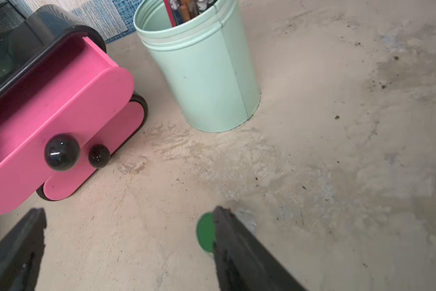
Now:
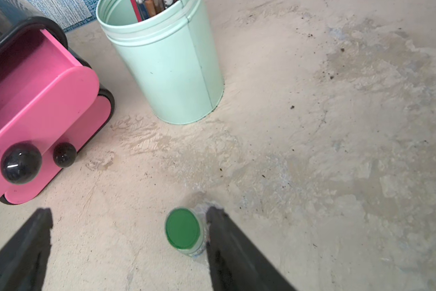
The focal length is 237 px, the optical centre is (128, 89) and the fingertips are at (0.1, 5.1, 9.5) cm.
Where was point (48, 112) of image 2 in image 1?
[87, 108]
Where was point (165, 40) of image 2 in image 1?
[199, 44]
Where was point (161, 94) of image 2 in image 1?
[194, 100]
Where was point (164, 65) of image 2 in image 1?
[197, 69]
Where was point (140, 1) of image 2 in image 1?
[175, 8]
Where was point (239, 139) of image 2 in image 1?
[276, 149]
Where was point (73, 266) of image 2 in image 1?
[104, 264]
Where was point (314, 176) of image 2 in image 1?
[363, 190]
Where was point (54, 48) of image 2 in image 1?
[94, 52]
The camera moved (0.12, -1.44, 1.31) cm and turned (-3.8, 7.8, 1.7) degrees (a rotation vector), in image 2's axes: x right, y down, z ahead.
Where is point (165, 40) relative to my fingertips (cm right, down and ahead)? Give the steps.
Same point in image 1: (199, 44)
Lens distortion: small, but non-square pixels can throw off triangulation
Estimated depth ≈ 21.2 cm
Right of the camera ≈ 3.3 cm
Down from the camera ≈ -4.0 cm
From the fingertips = (right, down, depth) − fingertips = (3.3, -4.0, 21.2) − (0.1, 5.1, 9.5) = (3.2, -9.1, 11.7) cm
Between the fingers? no
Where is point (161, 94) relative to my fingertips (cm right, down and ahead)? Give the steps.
Same point in image 1: (194, 100)
Lens distortion: small, but non-square pixels can throw off triangulation
Estimated depth ≈ 27.1 cm
Right of the camera = (x − centre x) × depth ÷ focal length = (161 − 128) × 27.1 ÷ 237 = 3.8 cm
Down from the camera = (y − centre y) × depth ÷ focal length = (94 − 89) × 27.1 ÷ 237 = 0.6 cm
From the fingertips = (right, down, depth) − fingertips = (3.8, 0.6, 27.1) − (0.1, 5.1, 9.5) = (3.7, -4.5, 17.6) cm
Between the fingers? no
